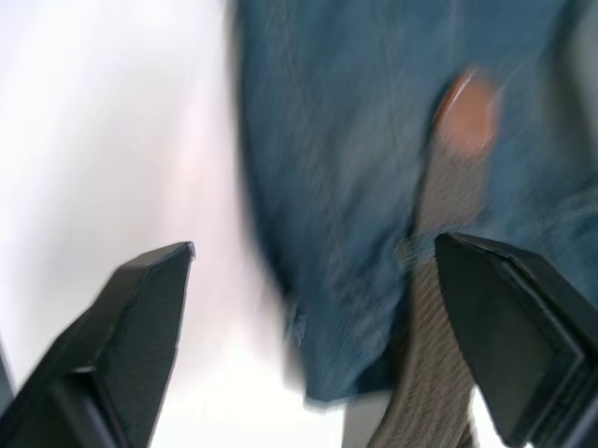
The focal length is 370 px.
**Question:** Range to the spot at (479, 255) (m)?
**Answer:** 0.079

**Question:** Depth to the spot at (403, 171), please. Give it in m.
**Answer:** 0.180

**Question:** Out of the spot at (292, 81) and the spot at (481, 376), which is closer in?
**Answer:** spot at (481, 376)

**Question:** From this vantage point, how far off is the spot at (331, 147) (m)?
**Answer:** 0.177

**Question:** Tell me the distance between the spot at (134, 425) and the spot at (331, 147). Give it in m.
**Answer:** 0.141

